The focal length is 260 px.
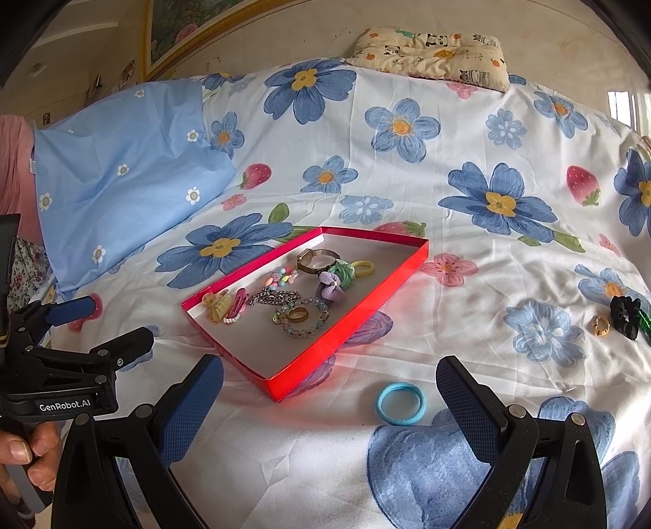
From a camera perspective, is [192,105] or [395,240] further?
[192,105]

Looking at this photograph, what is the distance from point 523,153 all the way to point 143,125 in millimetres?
1151

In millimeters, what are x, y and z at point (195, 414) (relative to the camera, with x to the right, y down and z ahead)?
(-47, 53, 72)

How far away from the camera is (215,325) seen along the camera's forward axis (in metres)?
0.29

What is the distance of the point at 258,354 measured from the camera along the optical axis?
23.9 centimetres

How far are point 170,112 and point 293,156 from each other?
537 mm

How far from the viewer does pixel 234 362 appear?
203 millimetres

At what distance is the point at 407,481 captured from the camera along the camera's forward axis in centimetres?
10.1

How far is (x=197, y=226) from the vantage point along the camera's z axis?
59.2cm

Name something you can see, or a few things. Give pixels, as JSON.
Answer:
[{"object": "blue hair tie", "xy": [401, 404]}, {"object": "green band", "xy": [649, 326]}, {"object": "small panda-print cushion", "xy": [431, 54]}, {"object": "gold ring", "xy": [601, 326]}, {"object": "black scrunchie", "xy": [626, 315]}]

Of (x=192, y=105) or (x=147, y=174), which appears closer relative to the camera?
(x=147, y=174)

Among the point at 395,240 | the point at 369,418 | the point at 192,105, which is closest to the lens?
the point at 369,418

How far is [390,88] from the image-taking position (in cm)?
52.1

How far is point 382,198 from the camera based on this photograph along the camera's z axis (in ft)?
1.84

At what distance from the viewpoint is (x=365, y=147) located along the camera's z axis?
0.59 metres

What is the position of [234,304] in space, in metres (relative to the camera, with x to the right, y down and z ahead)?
(-0.117, 0.050, 0.314)

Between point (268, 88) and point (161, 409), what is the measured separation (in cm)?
81.9

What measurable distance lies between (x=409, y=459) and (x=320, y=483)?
2.13 inches
